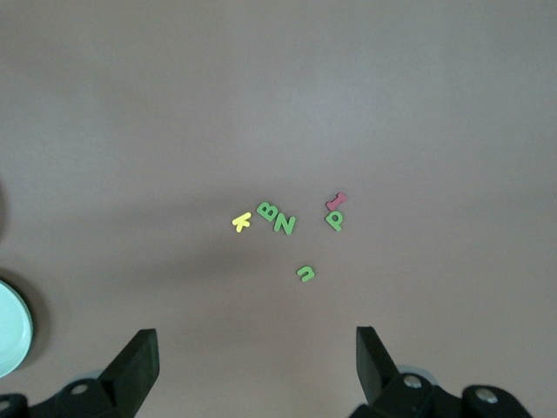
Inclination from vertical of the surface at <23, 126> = 90 degrees
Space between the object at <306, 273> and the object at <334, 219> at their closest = 0.076 meters
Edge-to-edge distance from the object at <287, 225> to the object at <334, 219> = 0.051 meters
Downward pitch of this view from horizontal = 80 degrees
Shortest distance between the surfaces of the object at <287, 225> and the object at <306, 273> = 0.061 meters
